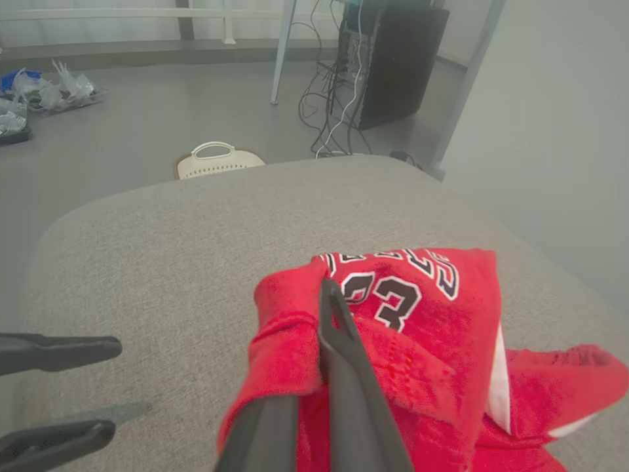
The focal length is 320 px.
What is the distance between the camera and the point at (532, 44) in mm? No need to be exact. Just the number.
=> 481
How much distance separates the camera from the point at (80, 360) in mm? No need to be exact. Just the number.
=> 144
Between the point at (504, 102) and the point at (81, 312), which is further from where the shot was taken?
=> point at (504, 102)
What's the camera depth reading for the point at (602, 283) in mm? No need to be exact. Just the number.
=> 495
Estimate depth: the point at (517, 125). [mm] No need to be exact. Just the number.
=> 533
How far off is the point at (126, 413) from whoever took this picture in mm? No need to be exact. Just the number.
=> 186
